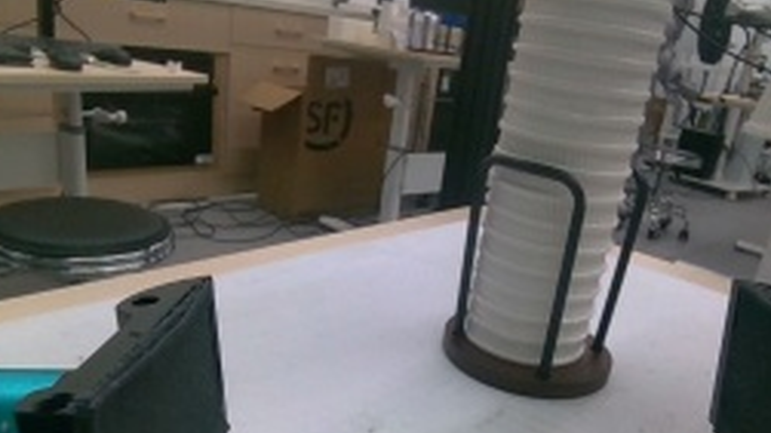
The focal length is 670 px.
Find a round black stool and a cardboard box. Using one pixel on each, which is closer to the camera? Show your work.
Round black stool: at (75, 237), depth: about 110.5 cm
Cardboard box: at (324, 133), depth: about 261.1 cm
Compare the depths: 110.5 < 261.1
Closer: round black stool
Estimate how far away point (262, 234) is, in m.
2.520
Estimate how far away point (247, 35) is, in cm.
271.2
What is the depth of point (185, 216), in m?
2.602
